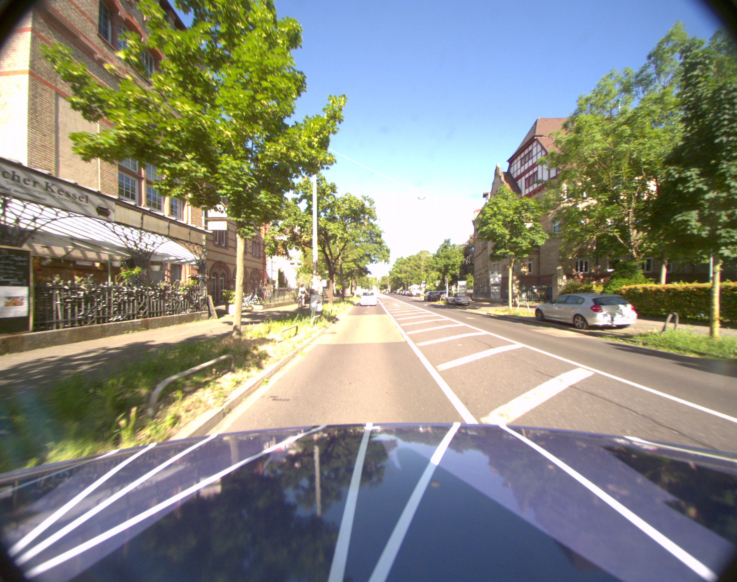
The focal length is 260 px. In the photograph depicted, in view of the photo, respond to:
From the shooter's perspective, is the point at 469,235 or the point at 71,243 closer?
the point at 71,243

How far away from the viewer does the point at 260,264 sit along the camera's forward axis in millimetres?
29891

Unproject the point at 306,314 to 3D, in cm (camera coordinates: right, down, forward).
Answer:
(-283, 92, 1163)

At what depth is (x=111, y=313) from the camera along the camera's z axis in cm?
697

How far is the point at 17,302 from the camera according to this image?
509cm

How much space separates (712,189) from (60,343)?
15.7 metres

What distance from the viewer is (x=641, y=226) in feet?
27.1

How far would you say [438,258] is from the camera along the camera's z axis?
29.9m

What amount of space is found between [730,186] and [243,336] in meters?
12.8

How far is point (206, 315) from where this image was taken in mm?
10787

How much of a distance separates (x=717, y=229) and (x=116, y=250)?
52.1ft

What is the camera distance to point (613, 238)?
1849cm

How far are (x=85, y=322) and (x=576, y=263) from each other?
34497 mm

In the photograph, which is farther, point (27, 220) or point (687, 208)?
point (687, 208)

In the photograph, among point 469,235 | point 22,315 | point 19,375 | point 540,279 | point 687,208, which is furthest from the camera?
point 469,235

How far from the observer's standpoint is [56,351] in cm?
563

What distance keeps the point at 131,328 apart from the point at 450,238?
93.8ft

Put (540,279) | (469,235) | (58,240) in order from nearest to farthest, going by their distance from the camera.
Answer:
1. (58,240)
2. (540,279)
3. (469,235)

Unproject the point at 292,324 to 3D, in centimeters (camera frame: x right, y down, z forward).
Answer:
(-297, 119, 990)

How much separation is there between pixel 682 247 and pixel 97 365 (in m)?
14.4

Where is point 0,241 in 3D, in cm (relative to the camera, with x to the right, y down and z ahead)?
(-699, -99, 489)

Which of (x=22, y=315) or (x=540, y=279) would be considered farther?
(x=540, y=279)

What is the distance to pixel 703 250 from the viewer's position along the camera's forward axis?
22.5 ft
